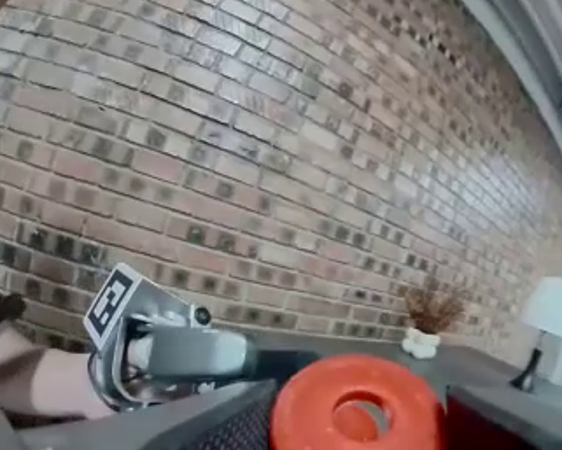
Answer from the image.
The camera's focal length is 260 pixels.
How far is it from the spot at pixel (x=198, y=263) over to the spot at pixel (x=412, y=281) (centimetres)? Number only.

75.5

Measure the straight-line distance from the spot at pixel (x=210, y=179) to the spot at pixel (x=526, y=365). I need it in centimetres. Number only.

272.9

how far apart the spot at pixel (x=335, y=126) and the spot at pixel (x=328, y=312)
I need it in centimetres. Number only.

58.4

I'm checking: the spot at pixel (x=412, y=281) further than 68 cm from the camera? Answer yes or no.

yes

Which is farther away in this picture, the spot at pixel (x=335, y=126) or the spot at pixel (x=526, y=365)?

spot at pixel (x=526, y=365)

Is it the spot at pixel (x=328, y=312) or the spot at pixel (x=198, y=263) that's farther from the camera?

spot at pixel (x=328, y=312)

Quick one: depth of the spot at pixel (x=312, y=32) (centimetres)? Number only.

74.0

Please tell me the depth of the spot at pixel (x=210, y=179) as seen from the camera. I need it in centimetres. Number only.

69.2

